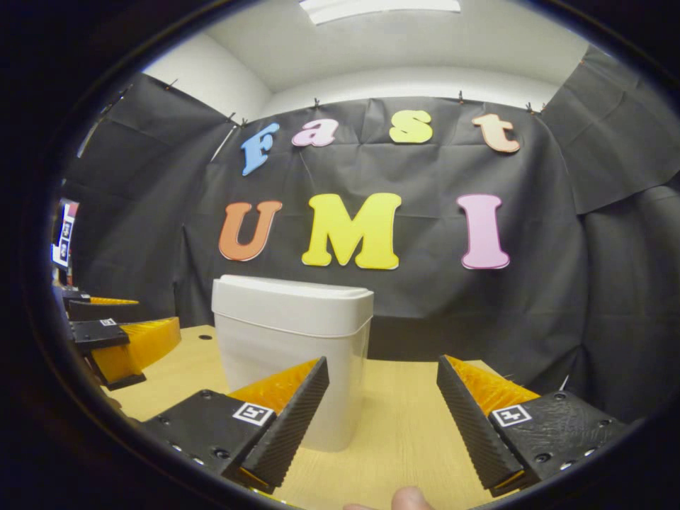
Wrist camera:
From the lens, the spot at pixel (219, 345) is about 25 centimeters away.
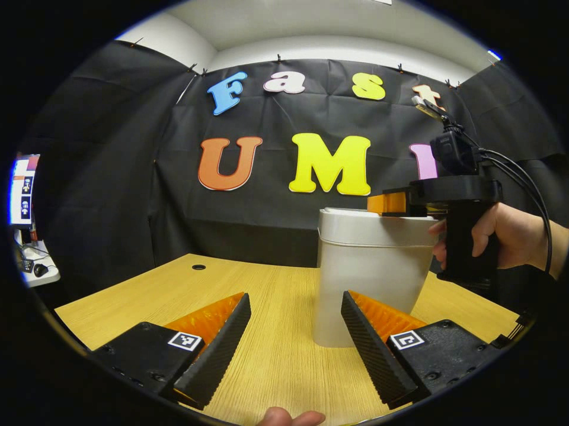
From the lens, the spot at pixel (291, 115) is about 75 centimeters away.
